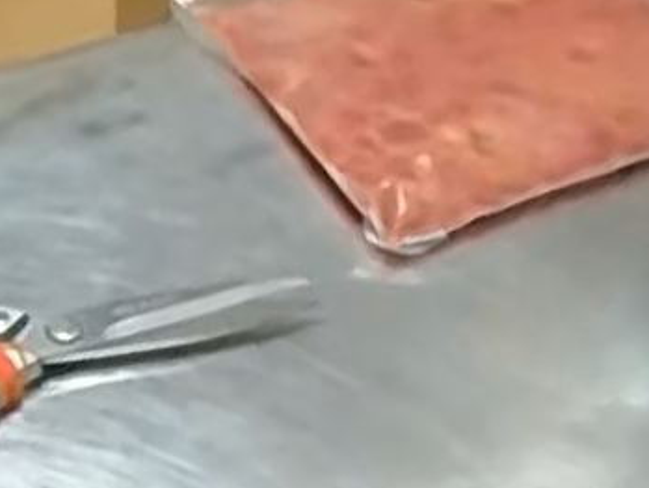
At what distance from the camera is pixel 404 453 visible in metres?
0.497

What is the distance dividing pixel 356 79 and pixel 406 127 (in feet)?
0.123

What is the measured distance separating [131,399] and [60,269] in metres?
0.074

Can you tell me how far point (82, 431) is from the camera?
1.611 ft

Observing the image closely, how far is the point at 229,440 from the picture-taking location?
0.500 metres

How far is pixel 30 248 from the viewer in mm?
552

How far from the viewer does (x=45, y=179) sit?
578mm

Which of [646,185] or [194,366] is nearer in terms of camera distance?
[194,366]

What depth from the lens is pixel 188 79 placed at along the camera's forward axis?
2.076 ft

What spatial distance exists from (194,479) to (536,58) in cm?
28.1

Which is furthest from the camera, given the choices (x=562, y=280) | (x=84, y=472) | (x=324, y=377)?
(x=562, y=280)

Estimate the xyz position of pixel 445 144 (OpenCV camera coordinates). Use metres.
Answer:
(0.054, -0.045, 0.596)

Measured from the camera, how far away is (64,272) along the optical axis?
545 mm

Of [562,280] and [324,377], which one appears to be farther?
[562,280]

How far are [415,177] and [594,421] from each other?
130 millimetres

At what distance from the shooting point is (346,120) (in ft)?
1.972

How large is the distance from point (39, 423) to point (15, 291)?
0.225 ft

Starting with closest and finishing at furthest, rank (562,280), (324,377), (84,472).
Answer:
(84,472), (324,377), (562,280)

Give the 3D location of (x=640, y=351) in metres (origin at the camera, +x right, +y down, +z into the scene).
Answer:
(0.129, 0.043, 0.555)

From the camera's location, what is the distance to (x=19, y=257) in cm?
54.6

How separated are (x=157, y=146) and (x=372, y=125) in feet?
0.327

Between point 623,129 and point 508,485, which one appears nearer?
point 508,485

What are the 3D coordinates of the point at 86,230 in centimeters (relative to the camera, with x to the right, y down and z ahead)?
(-10.4, -0.6, 56.6)
